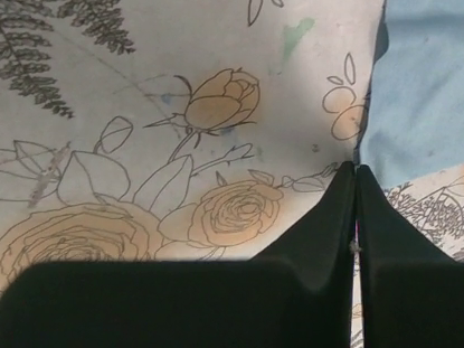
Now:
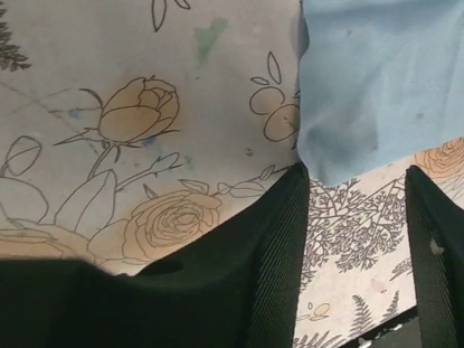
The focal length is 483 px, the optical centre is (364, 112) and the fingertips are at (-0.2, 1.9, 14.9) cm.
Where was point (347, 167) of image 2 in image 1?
[403, 170]
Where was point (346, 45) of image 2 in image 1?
[420, 51]
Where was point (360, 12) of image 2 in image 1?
[437, 21]
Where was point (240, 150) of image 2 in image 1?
[308, 146]
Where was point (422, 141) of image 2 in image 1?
out of view
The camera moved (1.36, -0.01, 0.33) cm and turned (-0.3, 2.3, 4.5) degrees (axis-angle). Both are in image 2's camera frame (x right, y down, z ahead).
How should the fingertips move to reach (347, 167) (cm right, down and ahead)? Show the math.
In image 1: (403, 170)
Lens distortion: small
Corrected for the turn = (403, 170) rotated by (0.3, -2.3, -4.5) degrees = (388, 165)
Disparity in x = 388 - 347 = 41 px
Pixels from centre = 388 - 364 = 24 px
Depth = (focal length * move right - pixels from centre * move ahead) / disparity = (483 * 1.36 - 24 * 0.33) / 41 = (656.88 - 7.92) / 41 = 648.96 / 41 = 15.8 cm
Right of the camera = (x - centre x) * depth / focal length = (347 - 364) * 15.8 / 483 = -0.6 cm
Down from the camera = (y - centre y) * depth / focal length = (167 - 112) * 15.8 / 483 = 1.8 cm
Offset = (right, down, depth) - fingertips = (-0.6, 1.8, 15.8) - (-0.2, 1.9, 14.9) = (-0.4, -0.1, 0.9) cm
Would closing now pinch that exact spot? maybe
